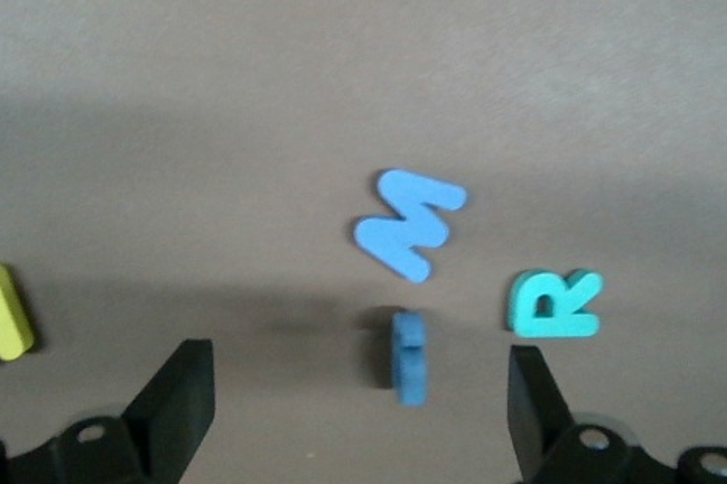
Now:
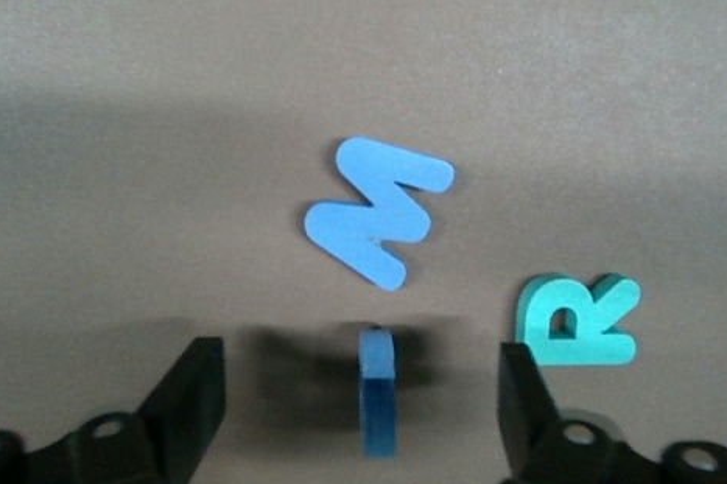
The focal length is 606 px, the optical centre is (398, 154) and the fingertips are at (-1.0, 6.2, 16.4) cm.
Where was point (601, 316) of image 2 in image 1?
[573, 301]
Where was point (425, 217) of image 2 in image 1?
[444, 228]
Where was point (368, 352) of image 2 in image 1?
[400, 329]
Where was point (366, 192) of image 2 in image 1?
[401, 210]
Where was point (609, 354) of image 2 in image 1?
[578, 328]
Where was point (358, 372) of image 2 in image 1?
[391, 344]
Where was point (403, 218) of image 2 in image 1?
[429, 229]
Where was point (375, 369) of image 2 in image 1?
[410, 338]
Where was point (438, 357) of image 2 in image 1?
[451, 332]
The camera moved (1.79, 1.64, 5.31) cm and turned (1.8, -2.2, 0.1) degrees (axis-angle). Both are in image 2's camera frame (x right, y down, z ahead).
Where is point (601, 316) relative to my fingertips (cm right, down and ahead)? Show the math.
Match in image 1: (573, 301)
Lens distortion: small
Corrected for the turn = (573, 301) rotated by (-1.8, 2.2, -0.1) degrees = (600, 323)
Parallax in y = 323 - 316 = 7 px, too small to triangulate
Depth ≈ 17.1 cm
Right of the camera = (x - centre x) · depth / focal length = (601 - 398) · 17.1 / 606 = 5.7 cm
Down from the camera = (y - centre y) · depth / focal length = (316 - 154) · 17.1 / 606 = 4.6 cm
Offset = (right, down, depth) - fingertips = (5.7, 4.6, 17.1) - (-1.0, 6.2, 16.4) = (6.7, -1.6, 0.7) cm
Between the fingers? no
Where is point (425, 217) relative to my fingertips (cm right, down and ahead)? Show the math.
Match in image 1: (444, 228)
Lens distortion: small
Corrected for the turn = (444, 228) rotated by (-1.8, 2.2, -0.1) degrees = (468, 248)
Parallax in x = 468 - 425 = 43 px
Pixels from centre = 468 - 398 = 70 px
Depth = (focal length · move right - pixels from centre · move ahead) / parallax = (606 · 1.79 - 70 · 5.31) / 43 = (1084.74 - 371.7) / 43 = 713.04 / 43 = 16.6 cm
Right of the camera = (x - centre x) · depth / focal length = (425 - 398) · 16.6 / 606 = 0.7 cm
Down from the camera = (y - centre y) · depth / focal length = (217 - 154) · 16.6 / 606 = 1.7 cm
Offset = (right, down, depth) - fingertips = (0.7, 1.7, 16.6) - (-1.0, 6.2, 16.4) = (1.7, -4.5, 0.2) cm
Between the fingers? no
